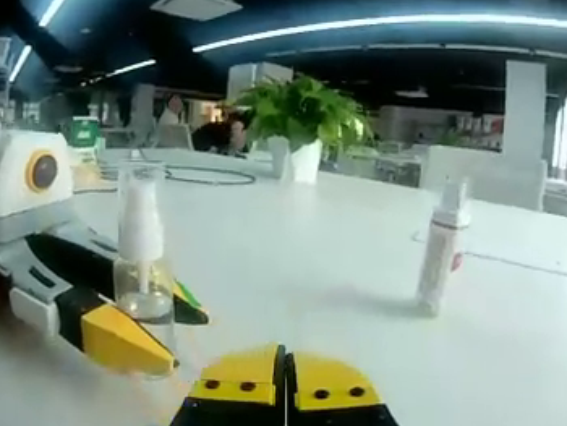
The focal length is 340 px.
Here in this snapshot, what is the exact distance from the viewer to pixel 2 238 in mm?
155

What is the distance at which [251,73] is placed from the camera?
506.9cm

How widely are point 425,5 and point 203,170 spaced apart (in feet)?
11.17

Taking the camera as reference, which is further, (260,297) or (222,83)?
(222,83)

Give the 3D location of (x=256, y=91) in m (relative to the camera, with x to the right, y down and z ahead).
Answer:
(-0.077, -0.342, 0.925)

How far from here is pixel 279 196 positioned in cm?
76.5

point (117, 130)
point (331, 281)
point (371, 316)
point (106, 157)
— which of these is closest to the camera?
point (371, 316)

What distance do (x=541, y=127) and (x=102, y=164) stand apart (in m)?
5.28

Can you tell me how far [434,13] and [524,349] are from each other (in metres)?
3.99

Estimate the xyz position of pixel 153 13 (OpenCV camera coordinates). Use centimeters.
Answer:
(-177.9, -262.3, 379.3)

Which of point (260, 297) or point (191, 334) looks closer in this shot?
point (191, 334)

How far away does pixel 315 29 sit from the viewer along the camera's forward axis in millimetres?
4148

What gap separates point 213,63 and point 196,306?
5.54 m

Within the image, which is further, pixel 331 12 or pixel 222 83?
pixel 222 83

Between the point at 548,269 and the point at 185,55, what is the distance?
219.78 inches

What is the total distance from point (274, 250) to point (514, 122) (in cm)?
515.4

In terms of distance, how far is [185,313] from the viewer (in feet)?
0.63

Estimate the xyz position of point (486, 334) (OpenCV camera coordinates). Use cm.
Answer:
(16.2, 10.2, 23.1)

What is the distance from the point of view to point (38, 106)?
4325mm

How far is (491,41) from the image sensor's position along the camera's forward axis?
3530mm

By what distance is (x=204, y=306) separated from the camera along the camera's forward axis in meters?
0.26

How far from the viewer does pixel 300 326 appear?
24.8 centimetres

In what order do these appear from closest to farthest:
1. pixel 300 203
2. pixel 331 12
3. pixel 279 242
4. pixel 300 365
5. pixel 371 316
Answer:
1. pixel 300 365
2. pixel 371 316
3. pixel 279 242
4. pixel 300 203
5. pixel 331 12
